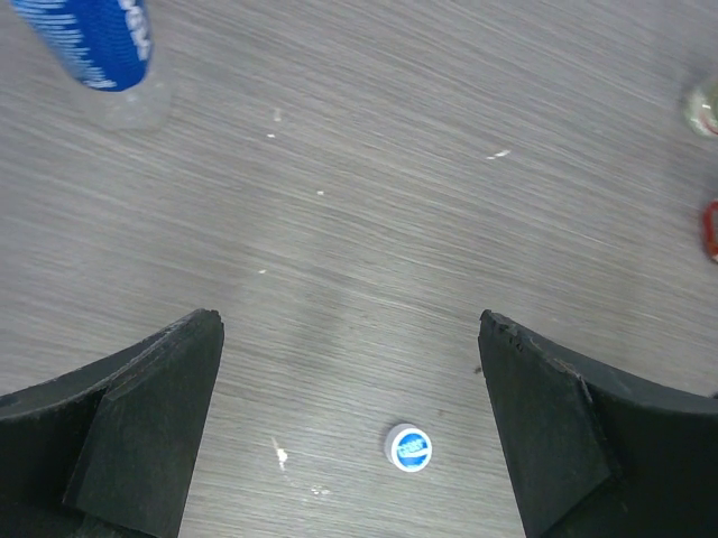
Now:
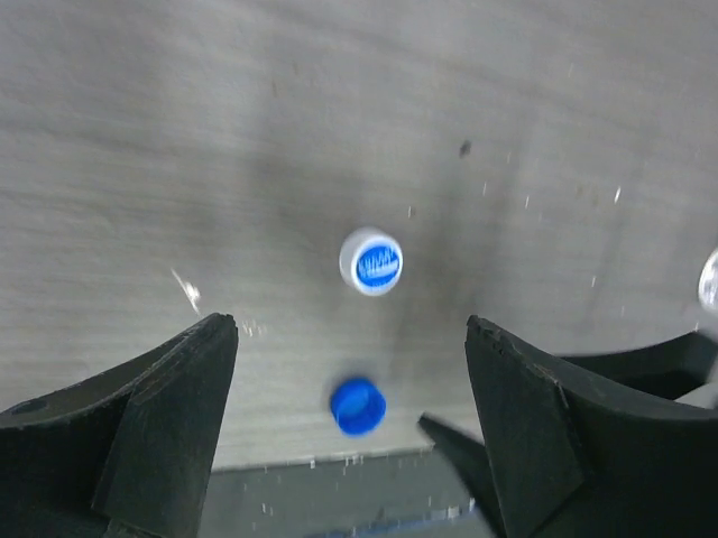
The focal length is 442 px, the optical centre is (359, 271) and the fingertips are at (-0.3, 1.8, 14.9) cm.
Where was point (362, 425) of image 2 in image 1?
out of view
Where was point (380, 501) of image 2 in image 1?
out of view
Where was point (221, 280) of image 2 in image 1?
[302, 450]
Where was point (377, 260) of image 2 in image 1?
[411, 445]
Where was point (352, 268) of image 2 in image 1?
[393, 449]
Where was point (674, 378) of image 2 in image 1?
out of view
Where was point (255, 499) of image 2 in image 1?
out of view
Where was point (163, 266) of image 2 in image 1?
[267, 435]
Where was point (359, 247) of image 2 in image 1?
[398, 434]
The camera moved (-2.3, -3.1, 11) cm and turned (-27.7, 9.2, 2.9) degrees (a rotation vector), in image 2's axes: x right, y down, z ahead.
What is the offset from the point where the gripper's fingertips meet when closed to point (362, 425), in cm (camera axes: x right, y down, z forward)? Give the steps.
In image 1: out of view, so can't triangulate
Depth by eye ≈ 25.3 cm
Right of the camera = (x − centre x) × depth ÷ focal length = (362 − 359) × 25.3 ÷ 442 = 0.2 cm
Down from the camera = (y − centre y) × depth ÷ focal length = (425 − 271) × 25.3 ÷ 442 = 8.8 cm
Offset = (right, down, depth) − fingertips = (0.2, 8.8, 25.3) − (-0.3, 1.8, 14.9) = (0.5, 7.0, 10.4) cm
Between the fingers? no
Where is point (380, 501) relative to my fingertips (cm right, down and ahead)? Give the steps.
In image 1: out of view, so can't triangulate
Depth by eye ≈ 29.2 cm
Right of the camera ≈ 1.4 cm
Down from the camera ≈ 15.4 cm
Offset = (right, down, depth) − fingertips = (1.4, 15.4, 29.2) − (-0.3, 1.8, 14.9) = (1.7, 13.6, 14.3) cm
Between the fingers? no
